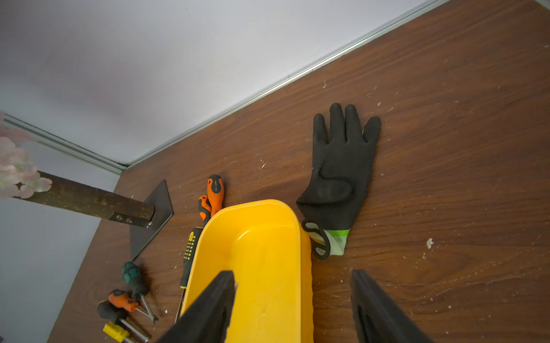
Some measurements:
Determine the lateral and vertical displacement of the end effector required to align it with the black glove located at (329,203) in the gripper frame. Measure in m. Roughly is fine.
0.06 m to the right, 0.06 m down
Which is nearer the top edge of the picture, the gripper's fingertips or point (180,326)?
the gripper's fingertips
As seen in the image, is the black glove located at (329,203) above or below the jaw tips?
above
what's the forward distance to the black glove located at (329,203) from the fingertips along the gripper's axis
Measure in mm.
around 157 mm
